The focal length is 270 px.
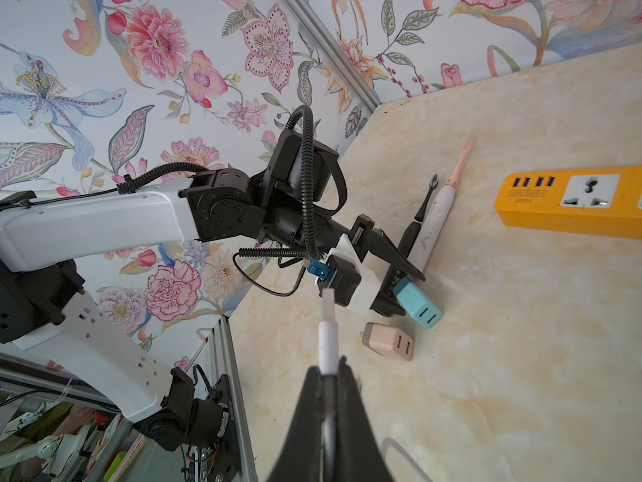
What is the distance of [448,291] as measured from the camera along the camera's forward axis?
320 mm

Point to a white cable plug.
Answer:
(327, 333)

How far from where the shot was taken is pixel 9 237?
24.2 cm

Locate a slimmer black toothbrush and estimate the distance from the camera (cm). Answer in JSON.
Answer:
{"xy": [409, 237], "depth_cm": 38.0}

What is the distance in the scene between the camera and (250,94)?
2.247ft

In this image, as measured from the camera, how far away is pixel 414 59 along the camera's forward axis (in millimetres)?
566

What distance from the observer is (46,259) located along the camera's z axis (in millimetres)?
260

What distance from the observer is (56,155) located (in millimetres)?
573

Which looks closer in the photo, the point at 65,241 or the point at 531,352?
the point at 531,352

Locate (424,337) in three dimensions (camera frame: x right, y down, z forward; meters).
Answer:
(0.120, 0.104, 0.314)

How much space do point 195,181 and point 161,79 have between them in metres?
0.478

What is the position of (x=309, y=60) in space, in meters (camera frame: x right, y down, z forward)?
(-0.032, -0.456, 0.716)

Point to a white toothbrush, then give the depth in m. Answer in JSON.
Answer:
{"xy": [436, 217], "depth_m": 0.366}

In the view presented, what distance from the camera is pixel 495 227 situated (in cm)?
31.4

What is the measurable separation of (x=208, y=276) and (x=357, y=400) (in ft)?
2.485

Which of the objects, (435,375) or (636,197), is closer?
(636,197)

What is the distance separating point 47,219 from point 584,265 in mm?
483

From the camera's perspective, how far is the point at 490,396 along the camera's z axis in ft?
0.795

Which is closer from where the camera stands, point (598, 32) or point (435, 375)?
point (435, 375)

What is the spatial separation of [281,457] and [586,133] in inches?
16.21
